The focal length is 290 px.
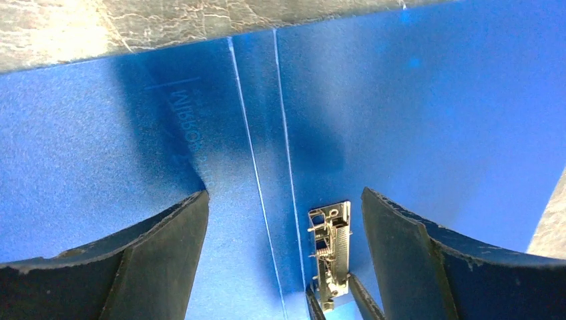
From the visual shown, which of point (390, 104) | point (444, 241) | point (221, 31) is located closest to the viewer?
point (444, 241)

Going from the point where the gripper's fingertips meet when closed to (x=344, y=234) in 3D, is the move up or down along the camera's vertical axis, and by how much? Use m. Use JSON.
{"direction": "down", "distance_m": 0.030}

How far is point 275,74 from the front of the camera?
0.129m

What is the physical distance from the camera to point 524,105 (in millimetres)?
191

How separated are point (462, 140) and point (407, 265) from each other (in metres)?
0.131

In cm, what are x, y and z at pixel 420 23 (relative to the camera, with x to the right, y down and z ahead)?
(6.4, -6.7, 13.9)

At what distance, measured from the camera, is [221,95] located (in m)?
0.127

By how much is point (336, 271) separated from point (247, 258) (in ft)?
0.225

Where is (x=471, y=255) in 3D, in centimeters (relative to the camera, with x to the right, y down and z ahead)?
(4.3, 2.2, 6.8)

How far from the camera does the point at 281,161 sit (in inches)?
6.03

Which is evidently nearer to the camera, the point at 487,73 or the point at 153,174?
the point at 153,174

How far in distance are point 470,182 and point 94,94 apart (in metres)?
0.239

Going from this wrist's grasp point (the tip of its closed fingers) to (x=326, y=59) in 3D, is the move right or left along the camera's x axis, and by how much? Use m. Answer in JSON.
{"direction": "right", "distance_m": 0.020}

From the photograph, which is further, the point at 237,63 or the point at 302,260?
the point at 302,260

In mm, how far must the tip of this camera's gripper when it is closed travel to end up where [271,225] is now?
32

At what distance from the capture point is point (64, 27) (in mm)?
99

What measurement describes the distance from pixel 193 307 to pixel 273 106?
0.470 ft

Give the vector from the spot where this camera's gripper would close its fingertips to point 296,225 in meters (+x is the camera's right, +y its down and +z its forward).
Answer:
(0.008, 0.021, 0.031)

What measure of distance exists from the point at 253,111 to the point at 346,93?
4.7cm

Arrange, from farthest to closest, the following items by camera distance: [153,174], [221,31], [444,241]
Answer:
[153,174], [221,31], [444,241]

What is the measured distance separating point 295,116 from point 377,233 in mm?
66

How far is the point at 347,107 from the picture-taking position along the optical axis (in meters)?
0.149

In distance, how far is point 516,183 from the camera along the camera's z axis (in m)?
0.233

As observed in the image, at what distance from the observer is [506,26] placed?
0.508 ft

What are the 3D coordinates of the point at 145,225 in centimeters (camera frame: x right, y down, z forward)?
(-4.8, 2.2, 9.6)

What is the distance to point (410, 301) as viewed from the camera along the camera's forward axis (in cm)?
9.1

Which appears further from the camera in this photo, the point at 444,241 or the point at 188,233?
the point at 188,233
